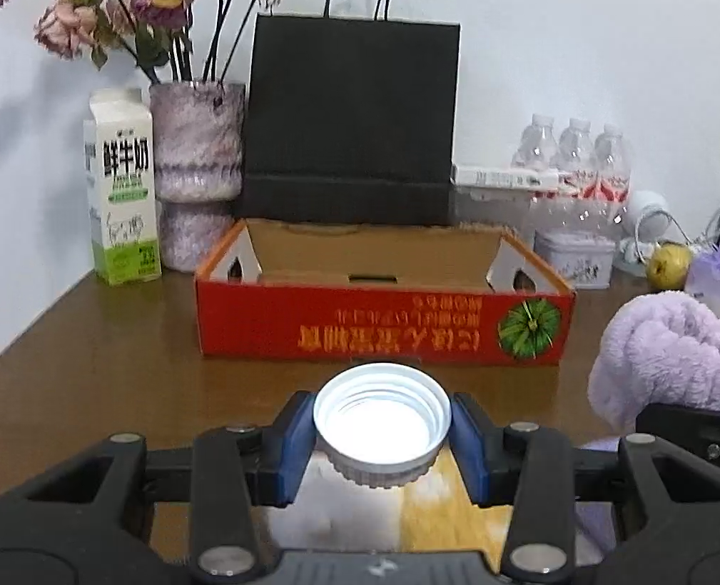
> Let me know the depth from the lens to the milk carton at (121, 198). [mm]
Approx. 578 mm
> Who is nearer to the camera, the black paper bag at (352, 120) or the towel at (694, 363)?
The towel
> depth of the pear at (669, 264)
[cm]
Approx. 64.0 cm
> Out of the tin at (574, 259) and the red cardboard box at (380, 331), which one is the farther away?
The tin
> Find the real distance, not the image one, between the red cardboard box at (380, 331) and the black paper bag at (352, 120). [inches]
Approx. 11.6 in
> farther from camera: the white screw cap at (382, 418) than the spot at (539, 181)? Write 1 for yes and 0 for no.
0
